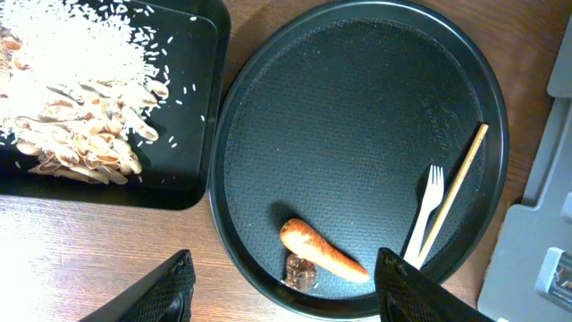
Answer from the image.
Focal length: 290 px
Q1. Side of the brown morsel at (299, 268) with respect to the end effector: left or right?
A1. Right.

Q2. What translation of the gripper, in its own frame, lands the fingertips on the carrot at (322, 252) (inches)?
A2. The fingertips will meet the carrot at (322, 252) after a gripper-frame move of 1.5 in right, 6.4 in down and 7.0 in forward.

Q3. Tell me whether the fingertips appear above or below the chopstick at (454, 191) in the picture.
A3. The fingertips appear below the chopstick at (454, 191) in the picture.

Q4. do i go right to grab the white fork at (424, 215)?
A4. yep

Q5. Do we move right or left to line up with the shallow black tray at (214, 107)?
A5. I'm going with left.

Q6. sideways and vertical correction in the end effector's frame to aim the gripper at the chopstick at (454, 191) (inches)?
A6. In gripper coordinates, pointing the fingers straight at the chopstick at (454, 191) calls for a shift of 8.4 in right and 4.9 in down.

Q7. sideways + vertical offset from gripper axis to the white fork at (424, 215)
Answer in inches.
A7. In the gripper's own frame, pointing the fingers straight at the white fork at (424, 215) calls for a shift of 6.7 in right and 5.8 in down.

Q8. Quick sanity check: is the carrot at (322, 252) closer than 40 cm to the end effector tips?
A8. yep

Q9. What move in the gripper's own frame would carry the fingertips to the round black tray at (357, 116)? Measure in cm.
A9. The gripper should go 7.7 cm right, 2.4 cm down and 24.1 cm forward.

